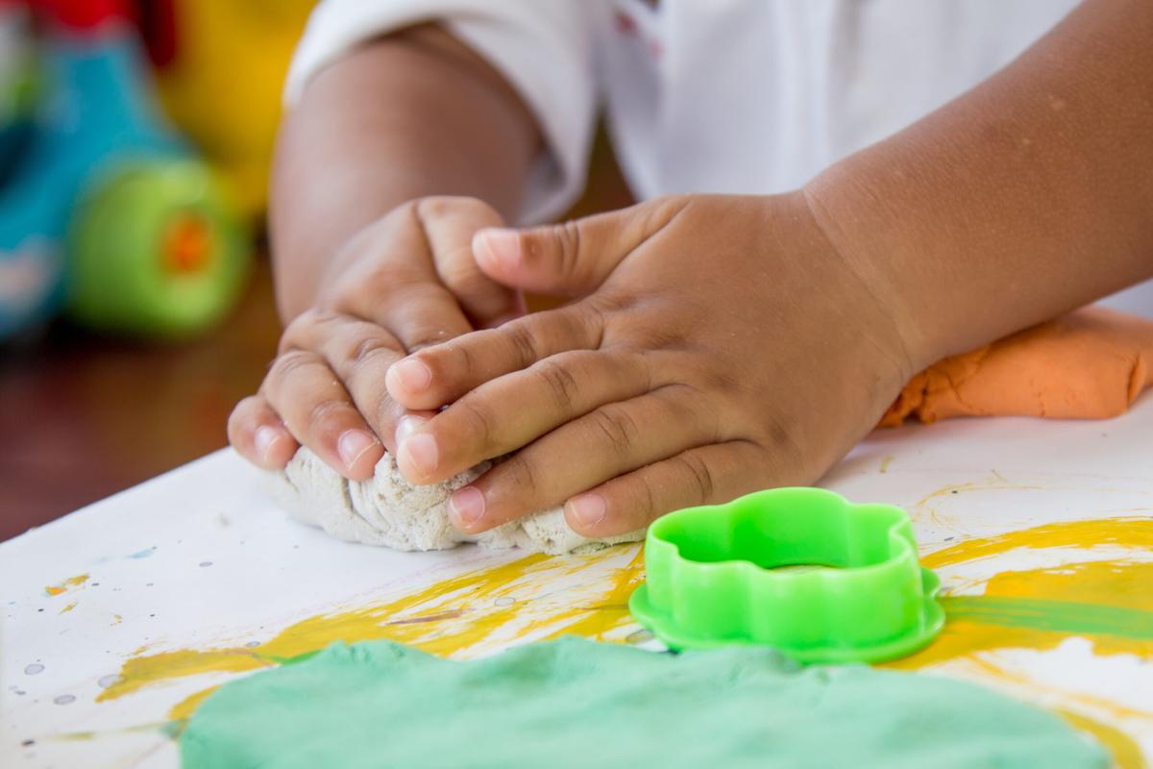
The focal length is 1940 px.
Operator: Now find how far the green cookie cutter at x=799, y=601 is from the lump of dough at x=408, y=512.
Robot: They're about 10.0 centimeters apart.
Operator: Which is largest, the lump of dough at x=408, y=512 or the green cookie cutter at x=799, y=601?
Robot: Looks like the lump of dough.
